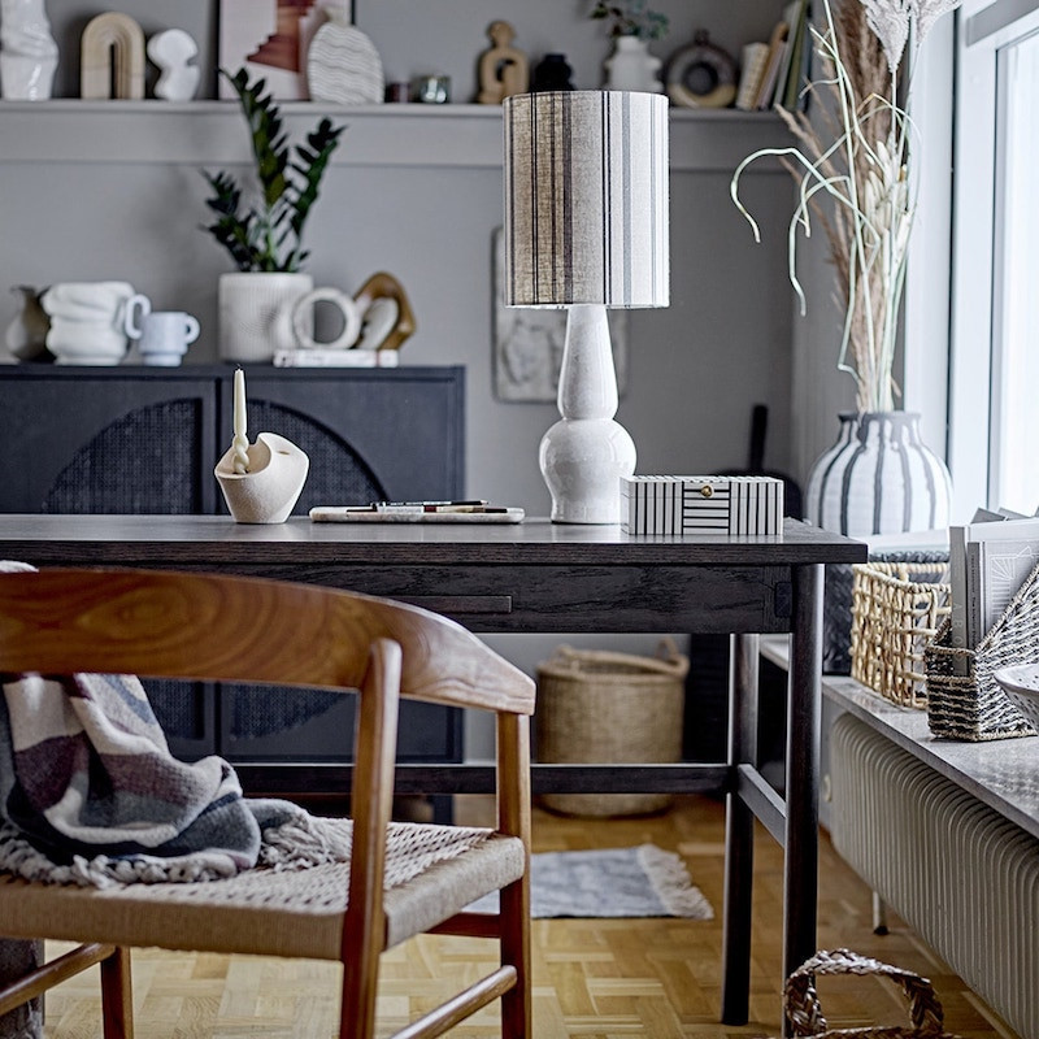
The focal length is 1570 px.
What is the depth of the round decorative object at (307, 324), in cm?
371.9
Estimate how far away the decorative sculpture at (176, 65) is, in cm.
389.8
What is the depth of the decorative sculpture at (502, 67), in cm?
396.9
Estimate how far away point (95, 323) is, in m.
3.645
